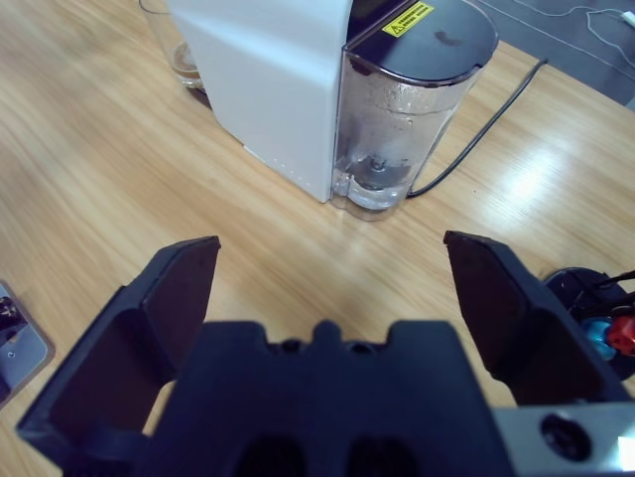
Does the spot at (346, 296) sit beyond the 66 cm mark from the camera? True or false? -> false
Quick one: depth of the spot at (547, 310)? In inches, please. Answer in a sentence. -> The range from the camera to the spot at (547, 310) is 2.7 in.
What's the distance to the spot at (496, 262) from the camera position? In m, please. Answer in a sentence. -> The depth of the spot at (496, 262) is 0.085 m.
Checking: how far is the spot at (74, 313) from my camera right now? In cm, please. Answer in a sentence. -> The range from the camera to the spot at (74, 313) is 26.6 cm.
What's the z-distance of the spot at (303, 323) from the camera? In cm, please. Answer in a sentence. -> The z-distance from the camera to the spot at (303, 323) is 27.3 cm.
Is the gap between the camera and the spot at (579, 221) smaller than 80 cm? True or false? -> true
